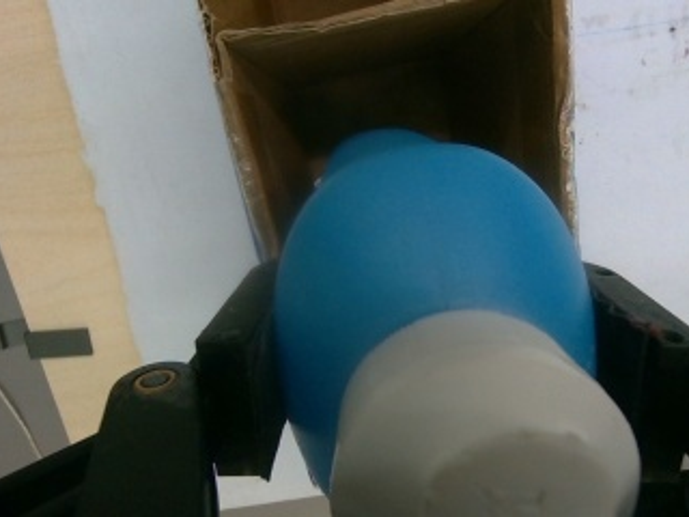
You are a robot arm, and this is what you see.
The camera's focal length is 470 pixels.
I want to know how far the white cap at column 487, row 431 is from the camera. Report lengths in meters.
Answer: About 0.048m from the camera.
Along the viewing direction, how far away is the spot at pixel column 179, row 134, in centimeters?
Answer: Depth: 30.8cm.
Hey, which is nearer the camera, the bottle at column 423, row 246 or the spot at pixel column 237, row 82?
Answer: The bottle at column 423, row 246 is in front.
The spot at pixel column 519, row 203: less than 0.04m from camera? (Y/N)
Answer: N
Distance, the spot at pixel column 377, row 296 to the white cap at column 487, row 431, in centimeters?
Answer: Looks like 2.8cm.
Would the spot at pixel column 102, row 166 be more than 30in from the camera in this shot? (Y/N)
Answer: N
